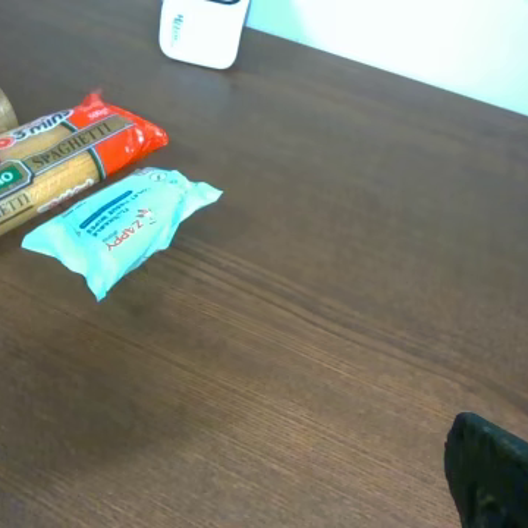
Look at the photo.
fingertip distance (the teal packet at (x=116, y=228)) (centimetres): 24.7
